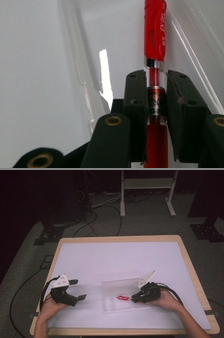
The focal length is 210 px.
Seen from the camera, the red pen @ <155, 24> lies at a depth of 104 mm.
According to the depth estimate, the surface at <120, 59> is 138 mm from the camera.
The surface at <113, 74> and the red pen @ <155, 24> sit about 45 mm from each other.
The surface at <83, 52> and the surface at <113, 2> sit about 46 mm from each other.
